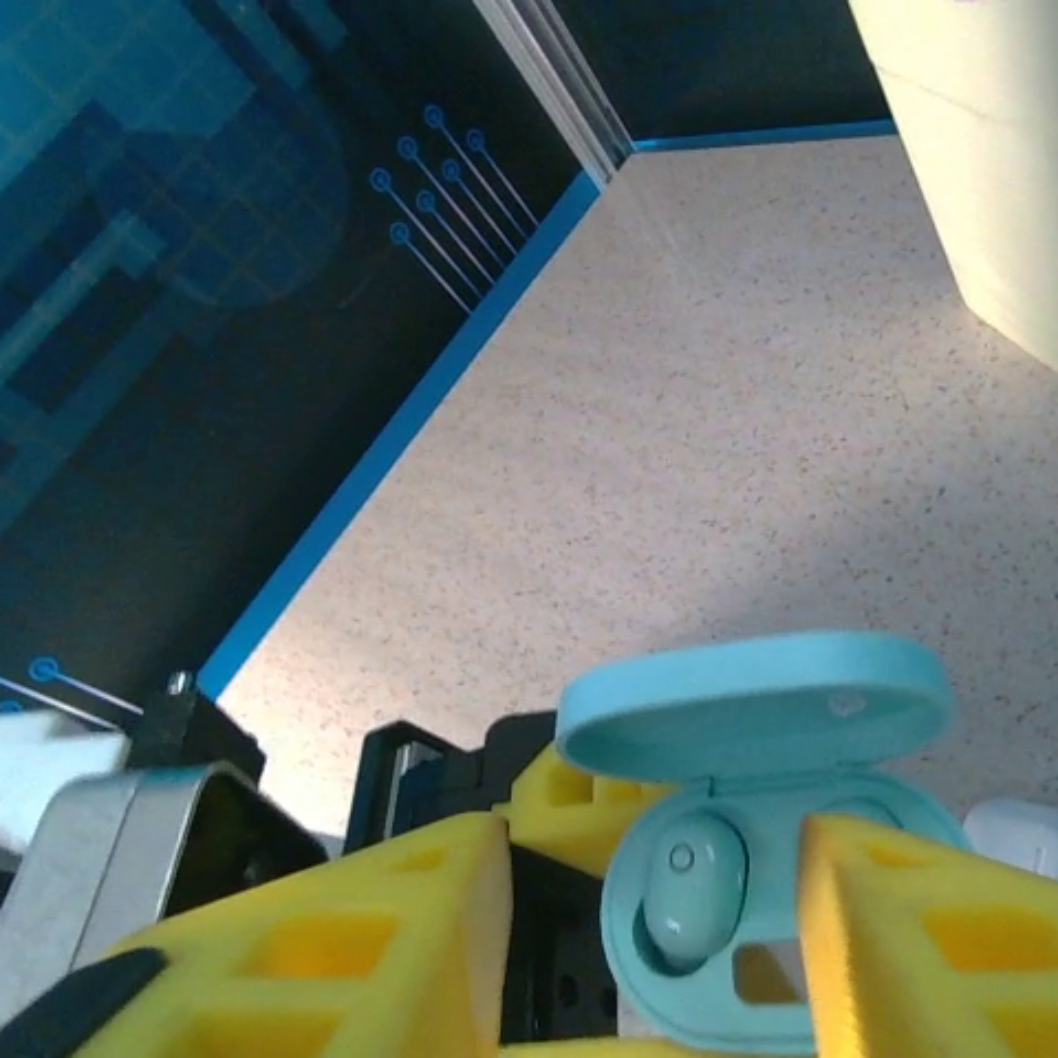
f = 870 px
Compared with 33 mm, is the pale teal earbud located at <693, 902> narrower?
Yes.
In image coordinates, must the pale teal case located at <772, 728> move up or down to reach the pale teal earbud?
Down.
Should the pale teal earbud go left or right if it is to be horizontally centred in this photo?
Left.
To be centred horizontally in the shot, must the pale teal case located at <772, 728> move to the right or to the left?
Left.
